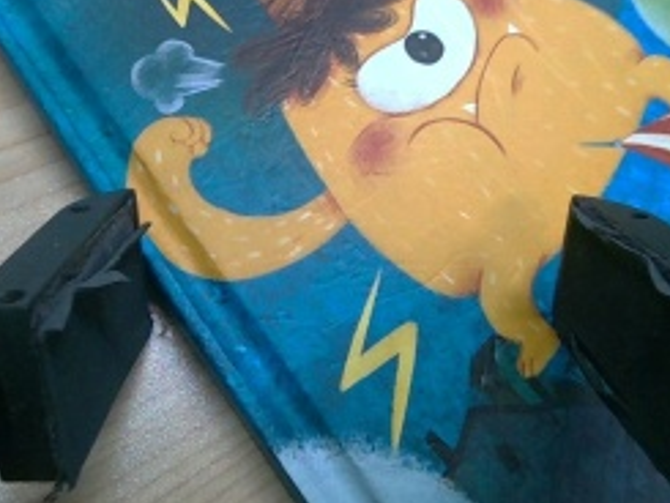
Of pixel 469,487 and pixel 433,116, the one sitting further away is pixel 433,116.
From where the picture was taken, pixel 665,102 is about 13.1 centimeters away.
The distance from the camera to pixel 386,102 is 11.3 centimeters.
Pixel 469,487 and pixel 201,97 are 8.3 centimeters apart.
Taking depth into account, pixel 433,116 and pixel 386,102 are 0.9 centimeters apart.
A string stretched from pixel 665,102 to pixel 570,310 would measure 6.6 centimeters.
